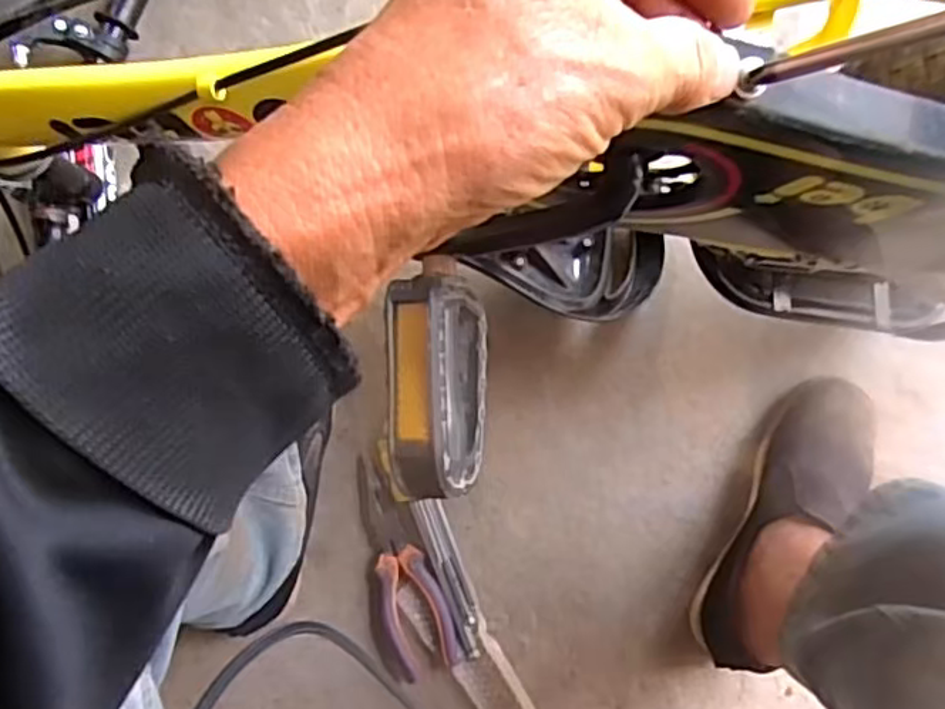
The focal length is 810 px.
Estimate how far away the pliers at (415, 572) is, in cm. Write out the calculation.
Edges: (360, 456), (449, 668)
True size across the view ≈ 19.5 cm
Size in the image = √((449 − 360)² + (668 − 456)²) = 230 px
Depth = focal length × true size / size in the image = 810 × 19.5 / 230 = 68.7 cm
